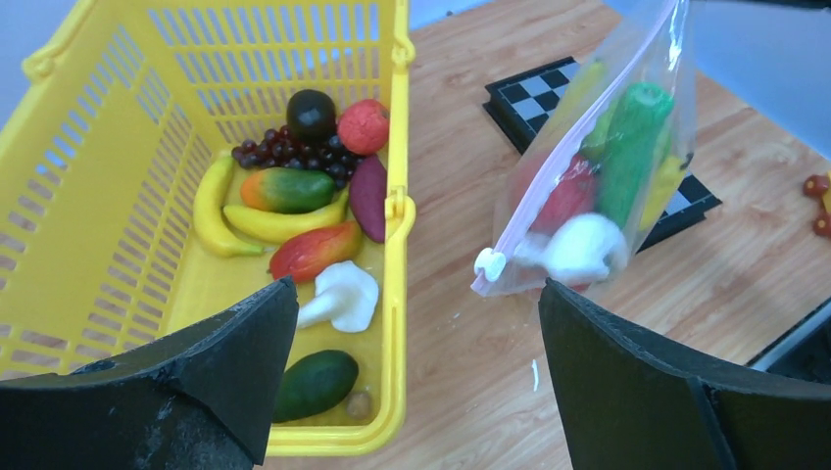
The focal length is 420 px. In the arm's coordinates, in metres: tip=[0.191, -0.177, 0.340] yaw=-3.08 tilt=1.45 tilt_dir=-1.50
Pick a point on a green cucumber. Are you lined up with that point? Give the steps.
Green cucumber: pixel (321, 377)
Spot straight below the gripper: (431, 427)
Offset right in the image: about -0.103 m
Offset up in the image: about 0.034 m
Image right, in the arm's axes = (cos(yaw), sin(yaw)) = (cos(-3.08), sin(-3.08)) = (-0.998, -0.062)
Image up, in the arm's axes = (-sin(yaw), cos(yaw)) = (0.062, -0.998)
Move = offset right * image right + offset up * image up = -0.103 * (-0.998, -0.062) + 0.034 * (0.062, -0.998) = (0.105, -0.028) m
New position = tip + move = (0.191, -0.177) + (0.105, -0.028) = (0.296, -0.205) m
Length of the move = sqrt(0.105^2 + (-0.028)^2) = 0.109 m
Lined up (within 0.02 m)? 0.109 >= 0.02, so no
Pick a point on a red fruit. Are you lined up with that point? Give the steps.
Red fruit: pixel (365, 117)
Spot straight below the gripper: (431, 427)
Offset right in the image: about -0.077 m
Offset up in the image: about 0.328 m
Image right, in the arm's axes = (cos(yaw), sin(yaw)) = (cos(-3.08), sin(-3.08)) = (-0.998, -0.062)
Image up, in the arm's axes = (-sin(yaw), cos(yaw)) = (0.062, -0.998)
Move = offset right * image right + offset up * image up = -0.077 * (-0.998, -0.062) + 0.328 * (0.062, -0.998) = (0.097, -0.323) m
New position = tip + move = (0.191, -0.177) + (0.097, -0.323) = (0.288, -0.500) m
Length of the move = sqrt(0.097^2 + (-0.323)^2) = 0.337 m
Lined up (within 0.02 m)? 0.337 >= 0.02, so no
